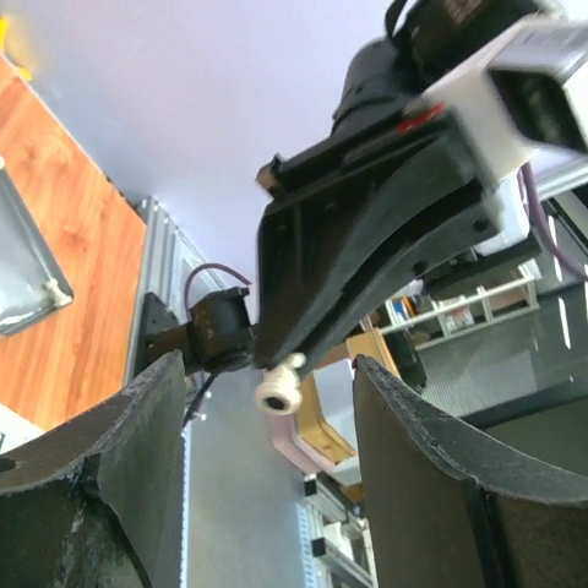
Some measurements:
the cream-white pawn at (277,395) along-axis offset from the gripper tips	0.026 m.
